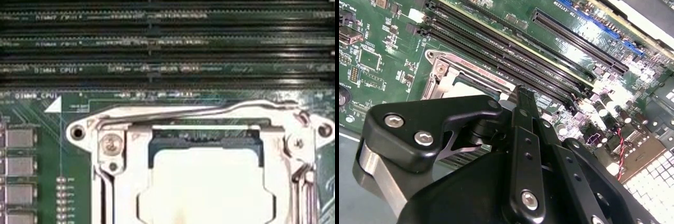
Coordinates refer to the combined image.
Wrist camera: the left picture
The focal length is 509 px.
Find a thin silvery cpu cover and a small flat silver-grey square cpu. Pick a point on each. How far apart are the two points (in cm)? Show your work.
Thin silvery cpu cover: at (118, 203), depth ~ 18.7 cm
Small flat silver-grey square cpu: at (207, 206), depth ~ 18.4 cm
Difference in the image plane ~ 3.2 cm
Depth difference = 18.7 - 18.4 = 0.3 cm
Distance = sqrt(difference in the image plane**2 + depth difference**2) = sqrt(3.2**2 + 0.3**2) = 3.2 cm
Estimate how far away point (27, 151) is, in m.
0.192
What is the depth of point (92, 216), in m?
0.188
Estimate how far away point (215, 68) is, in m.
0.192
